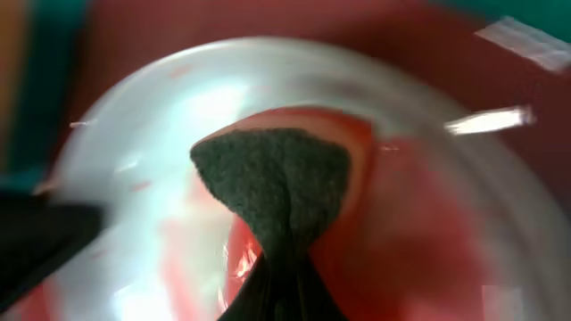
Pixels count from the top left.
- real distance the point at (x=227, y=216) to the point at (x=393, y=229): 0.06 m
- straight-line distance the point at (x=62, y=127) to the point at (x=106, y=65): 0.04 m
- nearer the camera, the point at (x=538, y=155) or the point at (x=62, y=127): The point at (x=538, y=155)
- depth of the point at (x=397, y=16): 0.09 m
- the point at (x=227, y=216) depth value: 0.12 m
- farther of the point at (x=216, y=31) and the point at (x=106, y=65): The point at (x=106, y=65)
